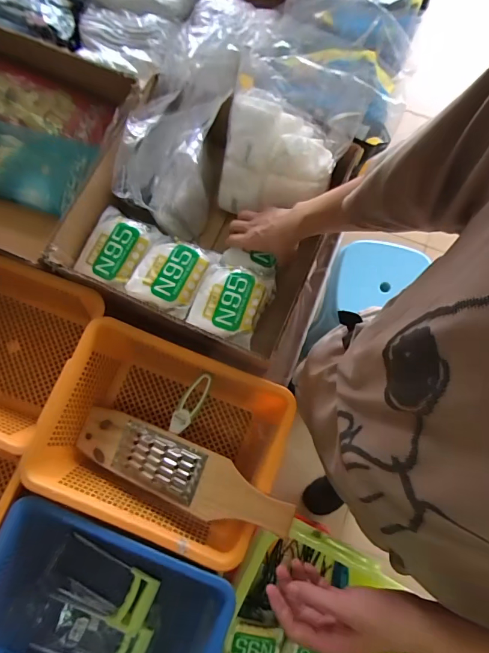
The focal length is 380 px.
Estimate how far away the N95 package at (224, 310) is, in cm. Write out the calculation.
Opposite edges: (273, 269), (240, 345)
Real size: about 14.9 cm
Apparent size = sqrt((273 - 240)^2 + (345 - 269)^2) = 83 px
Depth = focal length * real size / apparent size = 380 * 14.9 / 83 = 68.2 cm
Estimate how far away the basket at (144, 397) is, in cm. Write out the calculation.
Opposite edges: (46, 401), (294, 509)
Real size: about 47.0 cm
Apparent size = sqrt((294 - 46)^2 + (509 - 401)^2) = 270 px
Depth = focal length * real size / apparent size = 380 * 47.0 / 270 = 66.1 cm
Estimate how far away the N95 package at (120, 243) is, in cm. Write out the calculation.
Opposite edges: (136, 221), (103, 283)
Real size: about 12.8 cm
Apparent size = sqrt((136 - 103)^2 + (283 - 221)^2) = 70 px
Depth = focal length * real size / apparent size = 380 * 12.8 / 70 = 69.5 cm
